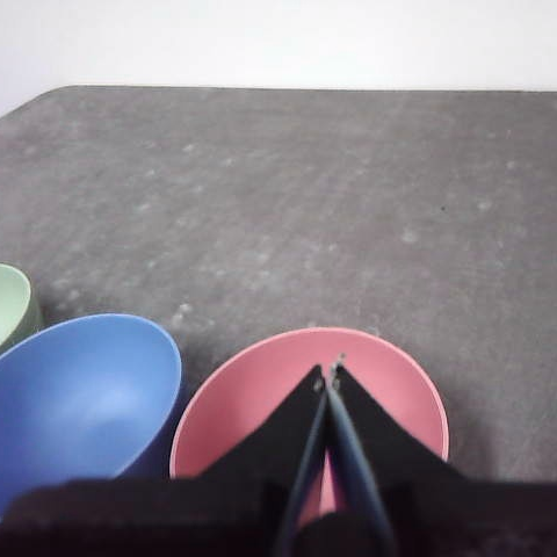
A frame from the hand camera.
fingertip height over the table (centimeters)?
21.2

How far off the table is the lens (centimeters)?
32.0

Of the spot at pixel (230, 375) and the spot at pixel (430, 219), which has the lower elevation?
spot at pixel (430, 219)

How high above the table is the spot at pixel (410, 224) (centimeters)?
0.0

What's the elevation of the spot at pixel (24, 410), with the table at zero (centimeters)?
3.6

